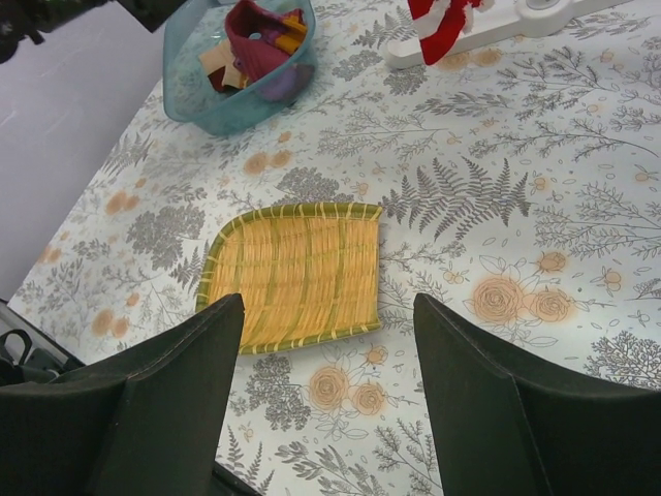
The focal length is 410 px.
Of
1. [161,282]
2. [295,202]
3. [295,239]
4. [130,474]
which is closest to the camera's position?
[130,474]

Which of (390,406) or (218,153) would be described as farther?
(218,153)

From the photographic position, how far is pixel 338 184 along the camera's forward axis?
1.585 feet

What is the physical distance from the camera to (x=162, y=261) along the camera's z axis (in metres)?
0.56

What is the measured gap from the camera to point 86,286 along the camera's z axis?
60.5 cm

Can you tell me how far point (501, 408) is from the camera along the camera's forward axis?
0.07 meters

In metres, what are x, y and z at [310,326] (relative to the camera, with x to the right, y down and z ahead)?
(-0.020, 0.070, 0.388)

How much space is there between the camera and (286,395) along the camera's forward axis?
0.39m

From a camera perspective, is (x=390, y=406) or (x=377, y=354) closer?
(x=390, y=406)

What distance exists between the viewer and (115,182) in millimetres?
705

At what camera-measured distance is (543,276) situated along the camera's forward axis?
0.34 metres

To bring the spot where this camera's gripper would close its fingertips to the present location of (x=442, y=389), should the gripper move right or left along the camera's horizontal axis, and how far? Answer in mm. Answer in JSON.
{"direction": "right", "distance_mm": 33}

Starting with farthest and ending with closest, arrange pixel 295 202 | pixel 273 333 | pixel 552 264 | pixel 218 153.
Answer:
pixel 218 153
pixel 295 202
pixel 273 333
pixel 552 264

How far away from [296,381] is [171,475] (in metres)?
0.32

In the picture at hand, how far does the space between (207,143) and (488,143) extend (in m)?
0.42

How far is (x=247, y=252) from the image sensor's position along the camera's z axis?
47.5 centimetres

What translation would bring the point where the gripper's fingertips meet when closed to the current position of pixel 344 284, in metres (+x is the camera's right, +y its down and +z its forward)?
(0.014, 0.012, 0.246)

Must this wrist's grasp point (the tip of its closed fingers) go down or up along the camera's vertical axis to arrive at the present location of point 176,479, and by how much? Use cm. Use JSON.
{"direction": "down", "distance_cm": 3.1}

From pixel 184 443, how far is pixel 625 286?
34.4 centimetres

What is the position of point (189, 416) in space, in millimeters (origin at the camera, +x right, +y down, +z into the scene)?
(-34, 39, 95)

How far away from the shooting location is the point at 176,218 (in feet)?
1.92

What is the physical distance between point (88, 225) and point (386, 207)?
0.53 m

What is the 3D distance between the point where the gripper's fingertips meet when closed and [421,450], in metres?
0.23

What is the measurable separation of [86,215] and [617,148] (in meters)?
0.76

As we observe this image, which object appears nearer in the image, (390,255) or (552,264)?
(552,264)

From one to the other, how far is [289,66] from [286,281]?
0.920 ft

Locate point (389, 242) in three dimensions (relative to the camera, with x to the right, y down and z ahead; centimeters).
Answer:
(6.1, -1.1, 41.9)
